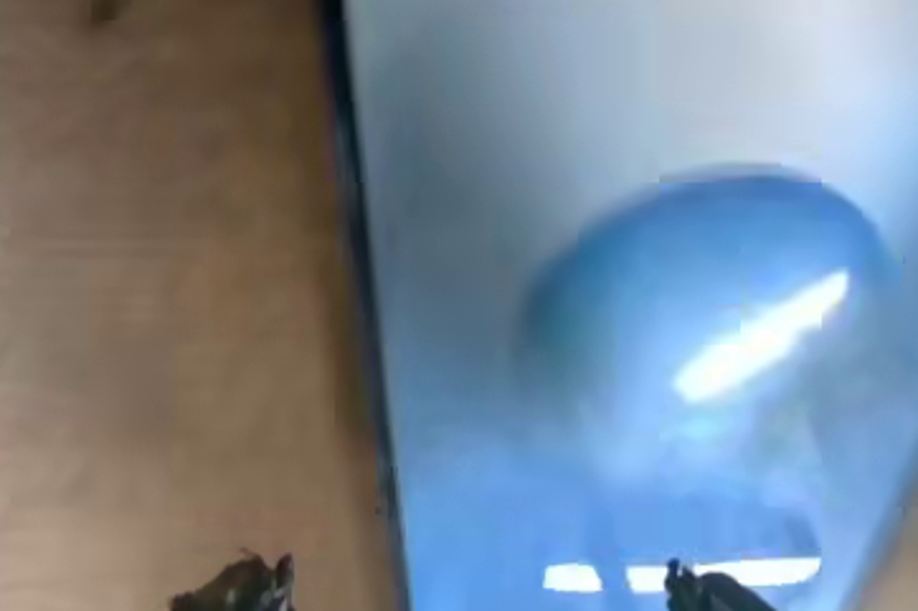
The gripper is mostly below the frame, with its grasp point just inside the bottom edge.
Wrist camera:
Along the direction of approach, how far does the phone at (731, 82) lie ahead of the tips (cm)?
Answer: 1.1 centimeters
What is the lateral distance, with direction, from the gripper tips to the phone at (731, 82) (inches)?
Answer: 0.9 inches to the right
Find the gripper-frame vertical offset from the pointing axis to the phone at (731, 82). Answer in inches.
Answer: 2.3 inches up
